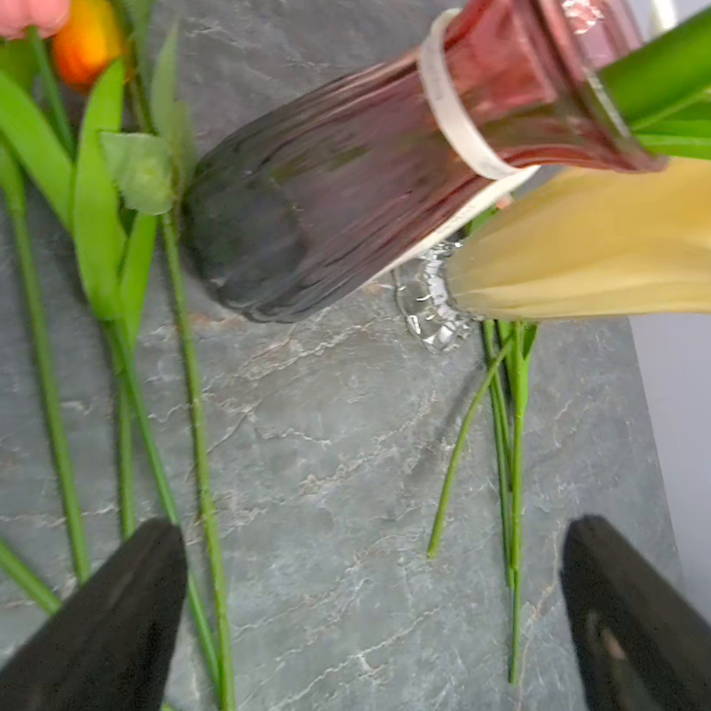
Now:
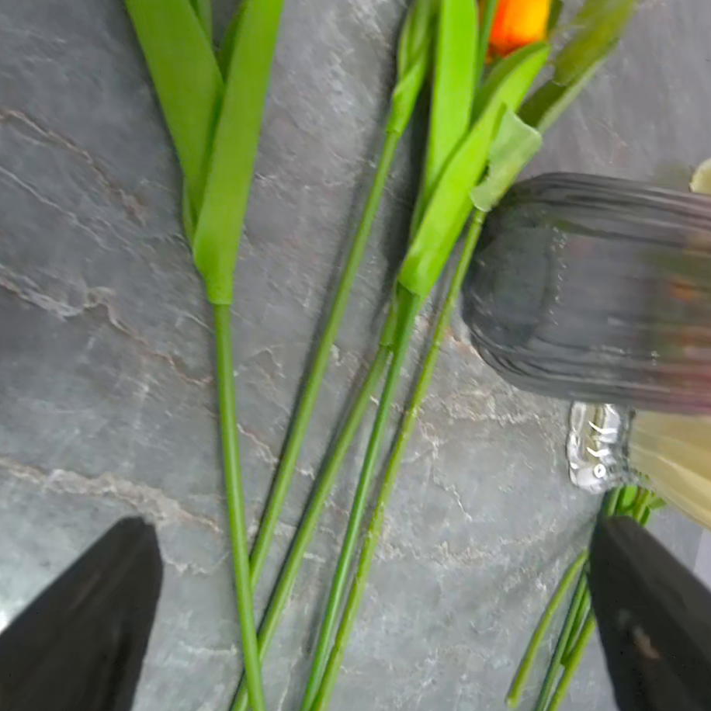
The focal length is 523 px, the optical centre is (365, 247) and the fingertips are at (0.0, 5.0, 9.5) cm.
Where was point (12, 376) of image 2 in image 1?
out of view
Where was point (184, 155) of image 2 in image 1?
out of view
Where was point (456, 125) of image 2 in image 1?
[59, 174]
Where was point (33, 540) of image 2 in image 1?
out of view
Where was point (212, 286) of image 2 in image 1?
out of view
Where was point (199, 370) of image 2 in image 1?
out of view
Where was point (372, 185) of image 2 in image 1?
[22, 262]
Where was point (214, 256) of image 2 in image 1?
out of view
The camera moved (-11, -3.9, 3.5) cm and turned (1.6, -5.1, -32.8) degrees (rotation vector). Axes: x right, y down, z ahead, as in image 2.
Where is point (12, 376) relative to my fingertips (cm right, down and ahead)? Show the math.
Match in image 1: out of view, so can't triangulate
Estimated depth ≈ 12.7 cm
Right of the camera ≈ -8.6 cm
Down from the camera ≈ 2.9 cm
Offset = (right, down, depth) - fingertips = (-8.6, 2.9, 12.7) - (0.0, 5.0, 9.5) = (-8.6, -2.1, 3.2) cm
Would closing now pinch that exact spot? no
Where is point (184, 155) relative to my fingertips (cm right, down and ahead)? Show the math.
Match in image 1: out of view, so can't triangulate
Estimated depth ≈ 14.3 cm
Right of the camera = (x - centre x) · depth / focal length = (184 - 365) · 14.3 / 523 = -4.9 cm
Down from the camera = (y - centre y) · depth / focal length = (155 - 247) · 14.3 / 523 = -2.5 cm
Offset = (right, down, depth) - fingertips = (-4.9, -2.5, 14.3) - (0.0, 5.0, 9.5) = (-4.9, -7.5, 4.8) cm
Would closing now pinch that exact spot? no
